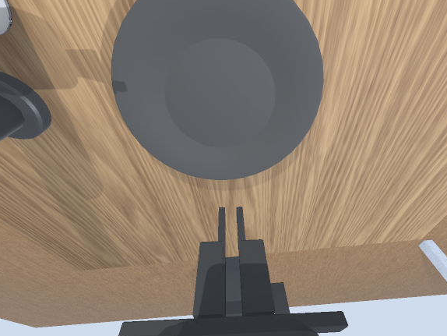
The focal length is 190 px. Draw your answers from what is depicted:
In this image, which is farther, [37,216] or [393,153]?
[37,216]

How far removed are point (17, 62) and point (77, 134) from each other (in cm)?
10.2

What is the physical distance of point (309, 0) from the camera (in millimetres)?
200

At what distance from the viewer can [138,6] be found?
189 mm

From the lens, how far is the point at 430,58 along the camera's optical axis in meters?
0.23

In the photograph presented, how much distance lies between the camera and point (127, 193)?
40.1 centimetres

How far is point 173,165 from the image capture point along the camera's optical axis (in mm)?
322

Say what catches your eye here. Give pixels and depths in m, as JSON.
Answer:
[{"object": "plate", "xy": [217, 75], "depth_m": 0.247}]

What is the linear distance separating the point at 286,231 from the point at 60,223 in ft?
1.78

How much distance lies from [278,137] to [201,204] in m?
0.23

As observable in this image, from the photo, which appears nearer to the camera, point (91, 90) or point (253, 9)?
point (253, 9)

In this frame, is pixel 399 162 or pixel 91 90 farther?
pixel 399 162

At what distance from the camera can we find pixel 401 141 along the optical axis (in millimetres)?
317

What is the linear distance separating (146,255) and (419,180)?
69.8cm

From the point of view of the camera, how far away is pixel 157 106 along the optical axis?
0.27m

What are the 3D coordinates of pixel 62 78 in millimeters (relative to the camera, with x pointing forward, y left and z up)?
(256, 205, 113)

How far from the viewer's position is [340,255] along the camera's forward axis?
2.26 metres

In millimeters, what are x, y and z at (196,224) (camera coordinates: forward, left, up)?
(476, 64, -136)
